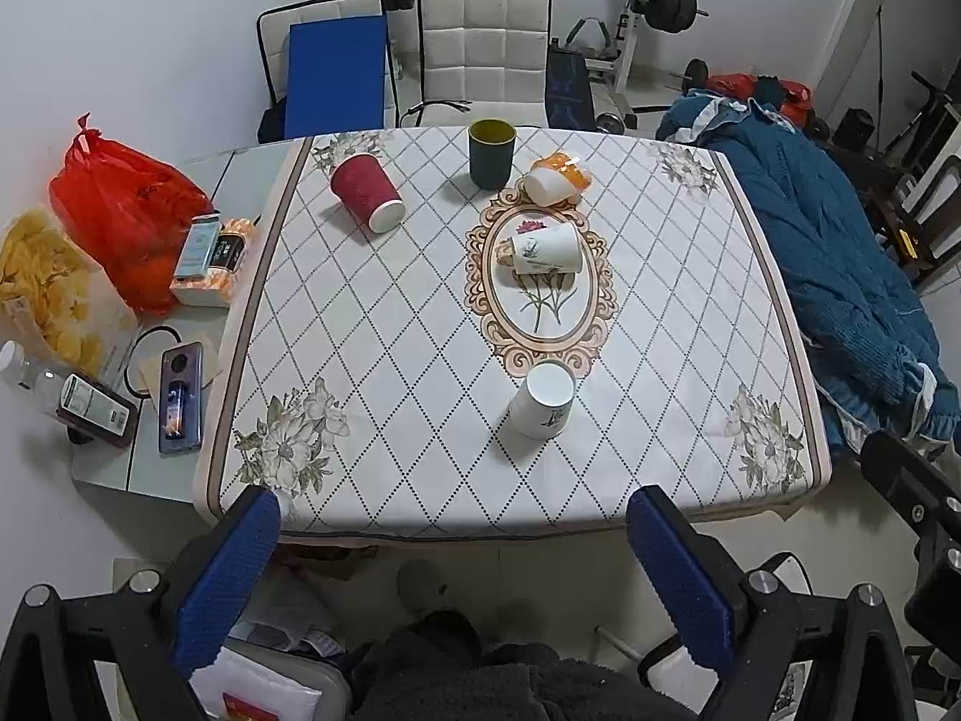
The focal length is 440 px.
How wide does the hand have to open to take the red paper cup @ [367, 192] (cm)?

Roughly 8.0 centimetres.

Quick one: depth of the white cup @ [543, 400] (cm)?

Around 44.6 centimetres.

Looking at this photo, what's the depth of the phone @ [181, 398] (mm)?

Close to 534 millimetres.

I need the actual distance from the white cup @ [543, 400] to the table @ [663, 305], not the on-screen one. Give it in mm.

The distance is about 293 millimetres.

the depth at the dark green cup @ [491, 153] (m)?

About 0.616 metres from the camera.

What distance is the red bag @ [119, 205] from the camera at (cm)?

49.6 centimetres.

